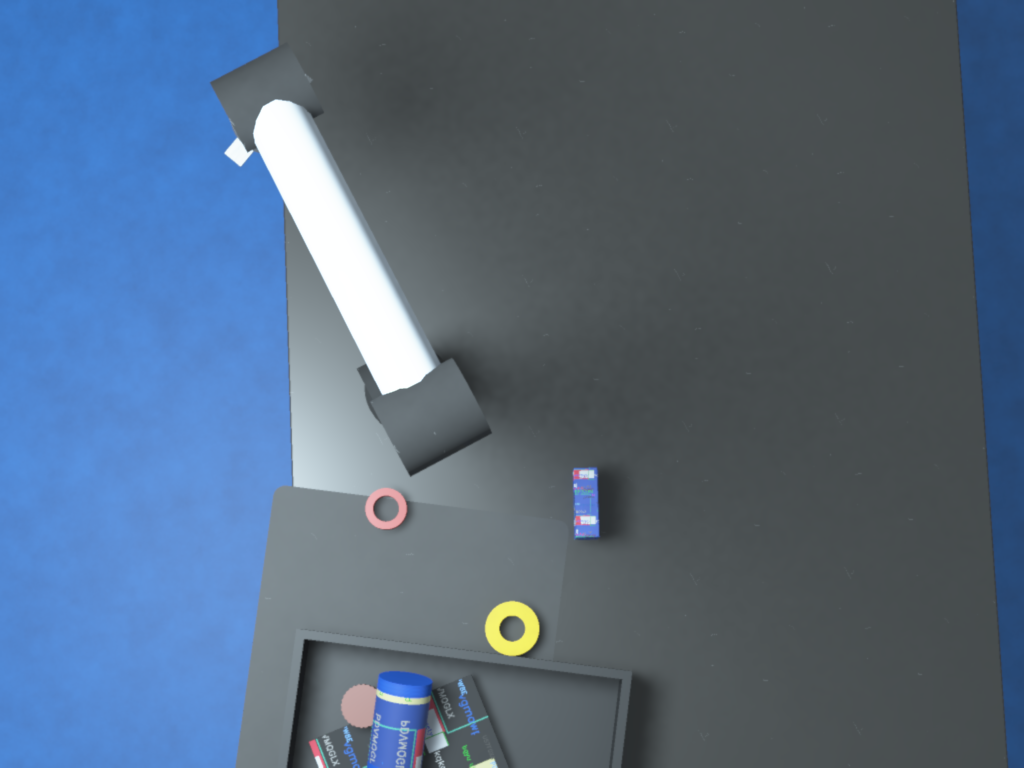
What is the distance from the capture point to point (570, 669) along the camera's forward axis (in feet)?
8.60

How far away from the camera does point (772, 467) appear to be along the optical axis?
2.72 metres

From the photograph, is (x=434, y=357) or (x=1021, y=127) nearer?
(x=434, y=357)

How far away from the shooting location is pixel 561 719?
268.6 cm

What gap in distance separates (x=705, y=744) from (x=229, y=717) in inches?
42.85

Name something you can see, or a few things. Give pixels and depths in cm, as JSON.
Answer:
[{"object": "cap", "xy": [359, 705], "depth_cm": 265.3}]

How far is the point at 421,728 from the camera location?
2.60 meters

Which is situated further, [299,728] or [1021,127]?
[1021,127]

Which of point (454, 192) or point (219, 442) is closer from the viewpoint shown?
point (454, 192)

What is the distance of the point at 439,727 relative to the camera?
266.7 centimetres

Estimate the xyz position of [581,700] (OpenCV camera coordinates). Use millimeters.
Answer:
(84, 383, 2689)

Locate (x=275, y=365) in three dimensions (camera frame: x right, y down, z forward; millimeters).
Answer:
(-382, -30, 3594)

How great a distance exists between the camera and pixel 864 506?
2.72 m

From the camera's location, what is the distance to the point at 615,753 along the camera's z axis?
2.61m

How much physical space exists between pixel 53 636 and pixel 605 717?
120.4 cm

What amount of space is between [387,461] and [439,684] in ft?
0.92

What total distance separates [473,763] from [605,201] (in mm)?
708

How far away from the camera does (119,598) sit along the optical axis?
3.55 metres
